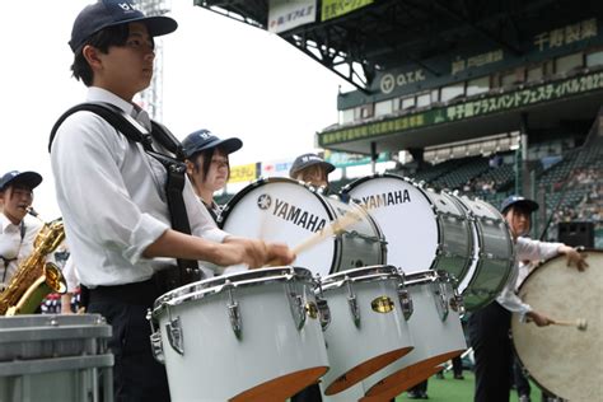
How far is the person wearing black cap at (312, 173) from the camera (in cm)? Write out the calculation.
Edge pixels: (290, 167), (328, 183)
Physical size: about 28.9 cm
Apparent size = sqrt((328 - 290)^2 + (183 - 167)^2) = 41 px
Focal length: about 760 px
Distance from the camera = focal length * physical size / apparent size = 760 * 28.9 / 41 = 535.7 cm
